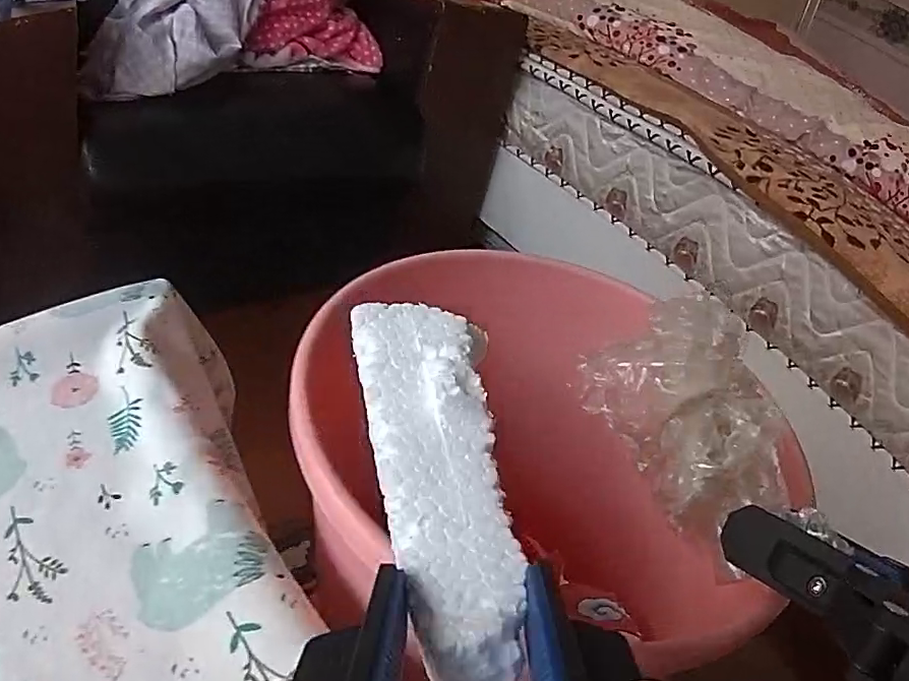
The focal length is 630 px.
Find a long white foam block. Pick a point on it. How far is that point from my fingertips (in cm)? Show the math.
Where the fingertips would meet: at (467, 590), depth ≈ 13.1 cm
Long white foam block: at (459, 554), depth ≈ 12.9 cm
Forward = object depth − fingertip depth = 12.9 − 13.1 = -0.2 cm
Right of the fingertips ≈ -0.2 cm
Down from the fingertips ≈ -0.8 cm
Total distance = √(forward² + right² + down²) = √((-0.2)² + (-0.2)² + (-0.8)²) = 0.8 cm
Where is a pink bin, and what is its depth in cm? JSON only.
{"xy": [577, 495], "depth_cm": 39.6}
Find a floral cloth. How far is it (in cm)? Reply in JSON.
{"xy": [6, 545], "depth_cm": 18.2}
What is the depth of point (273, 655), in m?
0.179
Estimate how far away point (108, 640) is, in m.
0.173
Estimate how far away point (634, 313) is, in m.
0.328
